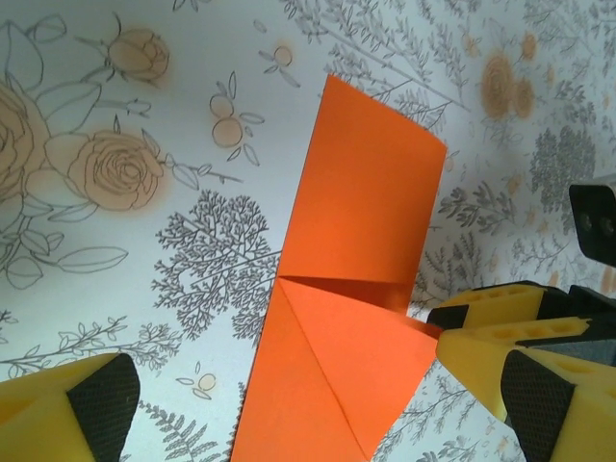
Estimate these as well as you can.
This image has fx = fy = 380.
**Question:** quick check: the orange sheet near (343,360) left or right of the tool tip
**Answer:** Right.

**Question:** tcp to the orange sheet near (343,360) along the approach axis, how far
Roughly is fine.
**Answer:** 8 centimeters.

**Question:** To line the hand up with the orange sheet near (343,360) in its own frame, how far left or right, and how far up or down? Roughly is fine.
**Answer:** 1 centimeter to the right and 7 centimeters down.

